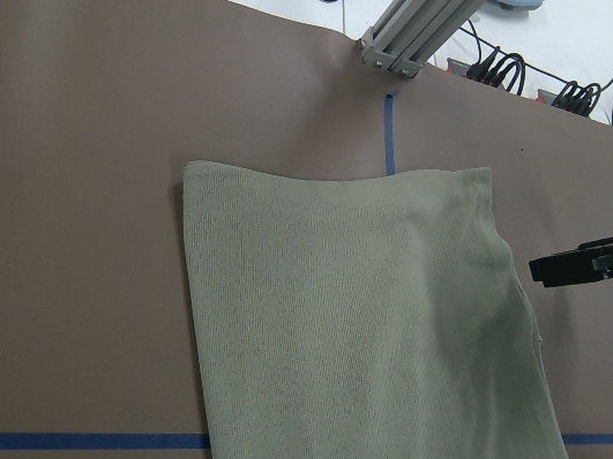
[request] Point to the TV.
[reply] No TV visible.
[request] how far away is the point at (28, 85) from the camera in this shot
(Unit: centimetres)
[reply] 41.8 centimeters.
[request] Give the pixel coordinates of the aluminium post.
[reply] (426, 17)
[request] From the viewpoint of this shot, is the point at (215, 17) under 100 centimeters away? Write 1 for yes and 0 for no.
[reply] 1
